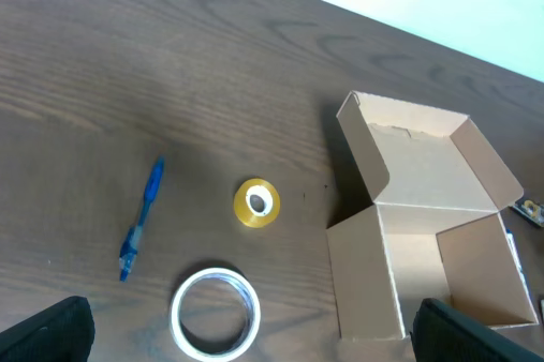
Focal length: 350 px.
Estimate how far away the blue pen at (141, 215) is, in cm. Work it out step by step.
Actual size ≈ 13.1 cm
Edge pixels: (120, 273), (163, 161)
Apparent size = √((163 - 120)² + (273 - 161)²) = 120 px
Depth = focal length · actual size / apparent size = 350 · 13.1 / 120 = 38.2 cm
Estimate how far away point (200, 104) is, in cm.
45.4
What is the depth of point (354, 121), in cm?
40.5
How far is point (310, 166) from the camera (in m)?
0.479
